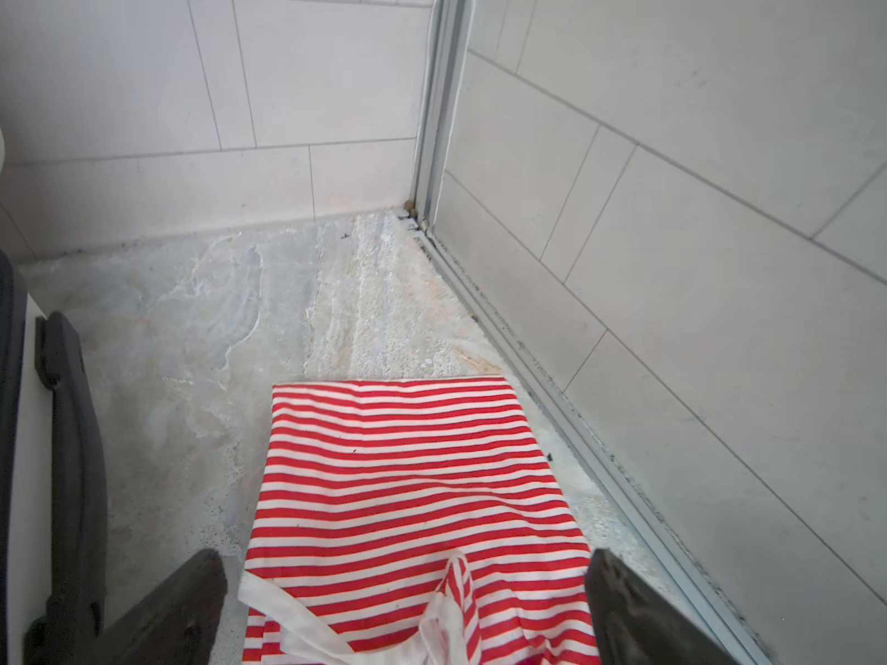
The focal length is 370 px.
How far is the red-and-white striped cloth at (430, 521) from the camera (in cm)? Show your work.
True span ≈ 20.6 cm
Edge pixels: (253, 525), (574, 519)
Span in the image = √((574 - 253)² + (525 - 519)²) = 321 px
Depth = focal length × true span / span in the image = 370 × 20.6 / 321 = 23.7 cm
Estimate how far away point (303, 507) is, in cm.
23.0
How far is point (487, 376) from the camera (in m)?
0.326
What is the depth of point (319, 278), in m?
0.404
